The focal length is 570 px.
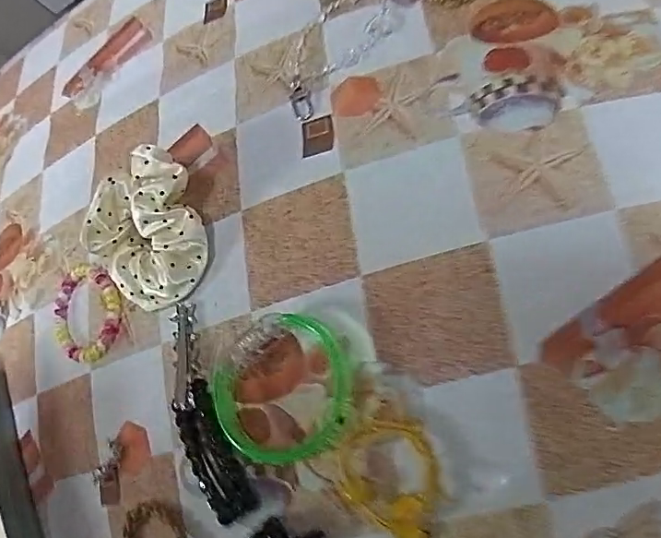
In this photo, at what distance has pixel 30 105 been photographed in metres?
0.505

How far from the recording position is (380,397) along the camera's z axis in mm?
276

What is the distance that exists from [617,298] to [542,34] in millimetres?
169

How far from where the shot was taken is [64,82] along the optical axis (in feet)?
1.599

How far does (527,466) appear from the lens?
0.237 m

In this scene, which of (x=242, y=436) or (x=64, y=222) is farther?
(x=64, y=222)

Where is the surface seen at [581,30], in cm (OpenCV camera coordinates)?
(13.8, -15.0, 29.7)

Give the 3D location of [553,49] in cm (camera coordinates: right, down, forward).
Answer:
(12.1, -13.5, 29.9)

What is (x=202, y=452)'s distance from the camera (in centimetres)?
30.0

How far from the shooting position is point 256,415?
30.1cm

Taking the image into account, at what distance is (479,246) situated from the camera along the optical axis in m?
0.279

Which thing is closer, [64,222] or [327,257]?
[327,257]

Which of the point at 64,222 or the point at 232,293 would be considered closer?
the point at 232,293

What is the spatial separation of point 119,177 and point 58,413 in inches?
6.66

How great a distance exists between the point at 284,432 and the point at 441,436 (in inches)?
3.33

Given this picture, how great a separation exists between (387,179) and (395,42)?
0.330ft

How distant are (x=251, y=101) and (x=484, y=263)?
0.652 ft

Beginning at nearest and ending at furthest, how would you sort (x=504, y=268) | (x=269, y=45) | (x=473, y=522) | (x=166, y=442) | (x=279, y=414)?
(x=473, y=522) → (x=504, y=268) → (x=279, y=414) → (x=166, y=442) → (x=269, y=45)

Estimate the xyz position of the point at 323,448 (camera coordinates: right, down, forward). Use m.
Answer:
(-0.005, 0.090, 0.279)

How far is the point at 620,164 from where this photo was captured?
0.863 feet

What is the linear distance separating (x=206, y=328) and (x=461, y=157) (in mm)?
174

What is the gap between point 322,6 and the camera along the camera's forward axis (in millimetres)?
379

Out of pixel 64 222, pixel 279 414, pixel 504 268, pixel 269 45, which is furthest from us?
pixel 64 222
